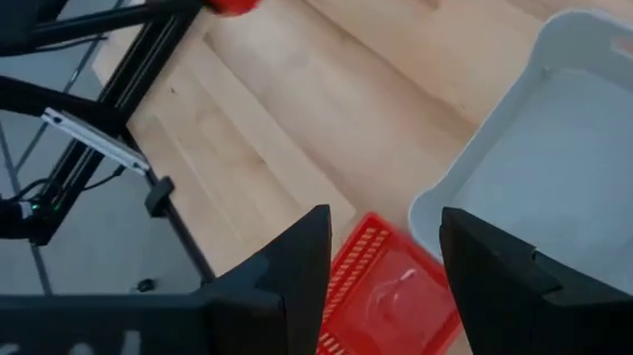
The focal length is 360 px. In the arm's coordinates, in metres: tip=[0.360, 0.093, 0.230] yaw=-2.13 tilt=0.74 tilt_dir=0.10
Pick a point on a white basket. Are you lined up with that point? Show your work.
White basket: pixel (584, 170)
Where the gripper would land, going straight down: (504, 226)
Gap right in the picture ≈ 0.065 m
Gap up in the picture ≈ 0.044 m
Picture right, in the arm's axes = (cos(yaw), sin(yaw)) = (cos(-2.13), sin(-2.13)) = (-0.531, -0.848)
Picture up, in the arm's axes = (-sin(yaw), cos(yaw)) = (0.848, -0.531)
Move = gap right × picture right + gap up × picture up = 0.065 × (-0.531, -0.848) + 0.044 × (0.848, -0.531) = (0.003, -0.078) m
New position = tip + move = (0.360, 0.093) + (0.003, -0.078) = (0.363, 0.015) m
Distance to move = √(0.003² + (-0.078)²) = 0.078 m
Lined up (within 0.02 m)? 0.078 ≥ 0.02, so no
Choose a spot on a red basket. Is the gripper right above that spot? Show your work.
Red basket: pixel (389, 310)
Where the gripper would land, going straight down: (504, 226)
Gap right in the picture ≈ -0.107 m
Gap up in the picture ≈ -0.079 m
Picture right, in the arm's axes = (cos(yaw), sin(yaw)) = (cos(-2.13), sin(-2.13)) = (-0.531, -0.848)
Picture up, in the arm's axes = (-sin(yaw), cos(yaw)) = (0.848, -0.531)
Move = gap right × picture right + gap up × picture up = -0.107 × (-0.531, -0.848) + (-0.079) × (0.848, -0.531) = (-0.010, 0.133) m
New position = tip + move = (0.360, 0.093) + (-0.010, 0.133) = (0.350, 0.226) m
Distance to move = √((-0.010)² + 0.133²) = 0.133 m
Lined up (within 0.02 m)? 0.133 ≥ 0.02, so no
